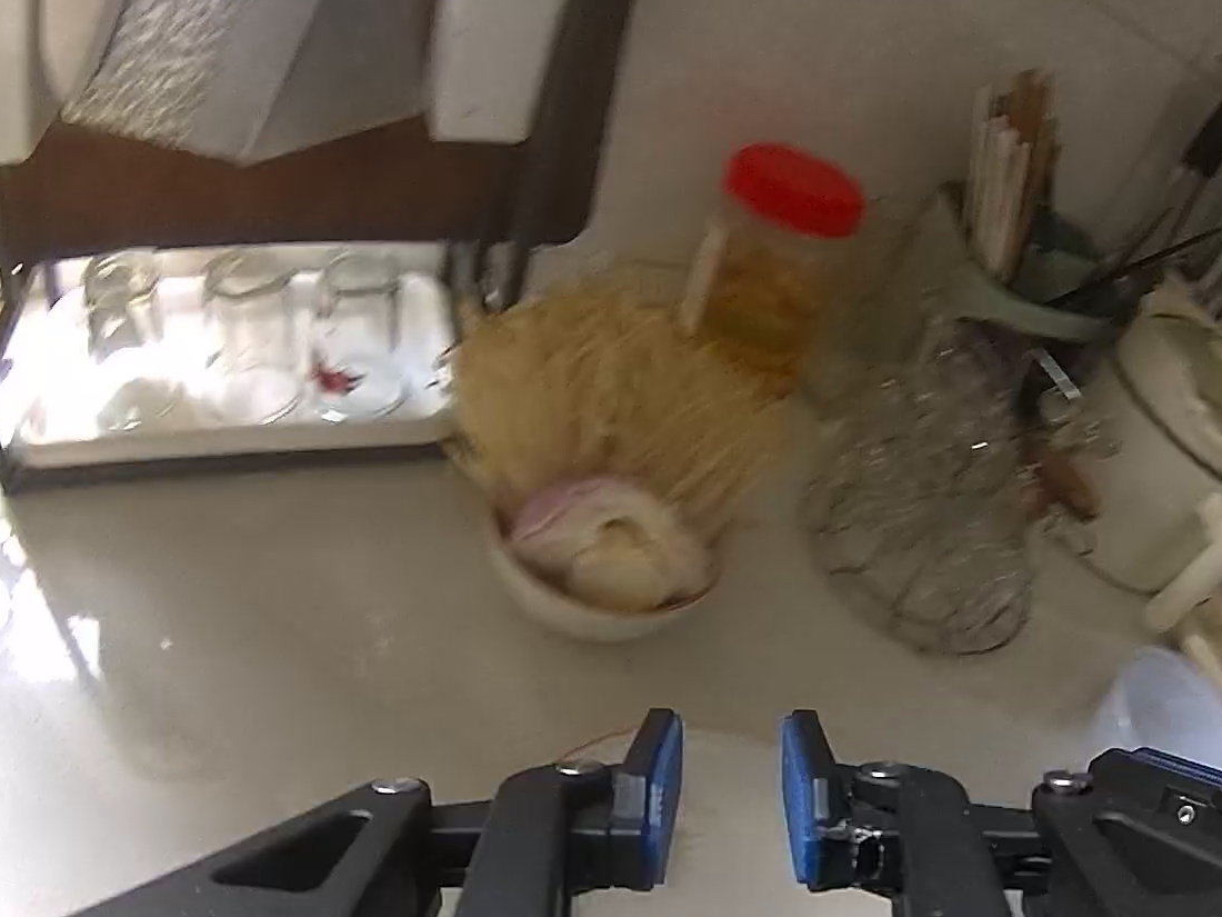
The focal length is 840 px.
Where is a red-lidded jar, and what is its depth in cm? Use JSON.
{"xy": [767, 272], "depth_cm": 50.7}
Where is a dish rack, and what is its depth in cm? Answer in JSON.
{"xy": [93, 192], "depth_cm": 29.7}
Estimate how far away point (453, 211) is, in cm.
40.9
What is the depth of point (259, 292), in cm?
37.5
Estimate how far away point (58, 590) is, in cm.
30.4
